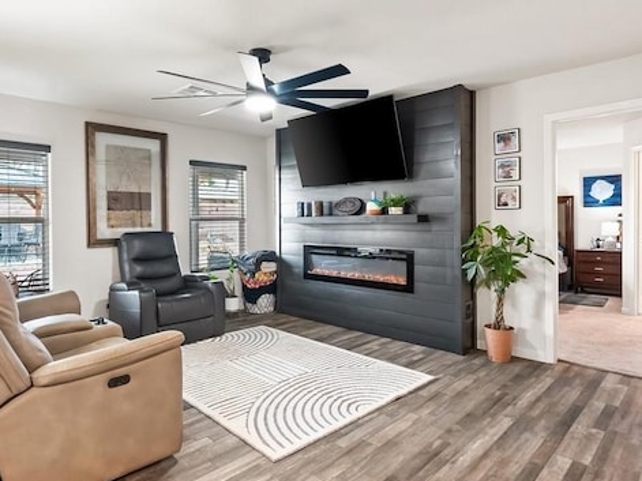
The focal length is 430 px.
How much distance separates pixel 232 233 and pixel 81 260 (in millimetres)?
2046

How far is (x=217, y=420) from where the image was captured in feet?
8.93

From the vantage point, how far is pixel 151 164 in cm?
500

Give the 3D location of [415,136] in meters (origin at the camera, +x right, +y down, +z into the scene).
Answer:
(0.93, -1.04, 4.32)

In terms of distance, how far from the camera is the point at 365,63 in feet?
11.0

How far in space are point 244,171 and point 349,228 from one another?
6.54 feet

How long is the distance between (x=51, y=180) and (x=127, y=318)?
1.63m

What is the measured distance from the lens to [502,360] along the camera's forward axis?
12.7ft

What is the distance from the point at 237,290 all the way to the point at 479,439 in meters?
3.93

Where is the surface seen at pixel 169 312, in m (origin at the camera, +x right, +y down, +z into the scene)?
(-1.49, 0.71, 4.16)

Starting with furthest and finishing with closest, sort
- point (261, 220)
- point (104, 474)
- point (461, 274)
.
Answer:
point (261, 220), point (461, 274), point (104, 474)

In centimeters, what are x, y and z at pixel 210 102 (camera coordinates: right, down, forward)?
(-115, -144, 435)

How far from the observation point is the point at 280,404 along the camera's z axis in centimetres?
295

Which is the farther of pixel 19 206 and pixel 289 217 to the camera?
pixel 289 217

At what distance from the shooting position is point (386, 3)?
2.40m

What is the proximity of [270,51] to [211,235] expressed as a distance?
3.21 meters

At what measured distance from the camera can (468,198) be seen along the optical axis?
13.6 ft

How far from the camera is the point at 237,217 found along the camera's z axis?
602 cm

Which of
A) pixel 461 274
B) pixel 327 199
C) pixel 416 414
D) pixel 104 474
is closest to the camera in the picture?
pixel 104 474

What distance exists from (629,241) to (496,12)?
176 inches

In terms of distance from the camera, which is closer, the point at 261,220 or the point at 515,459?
the point at 515,459

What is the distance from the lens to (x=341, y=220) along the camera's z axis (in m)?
4.94

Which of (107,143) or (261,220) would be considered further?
(261,220)
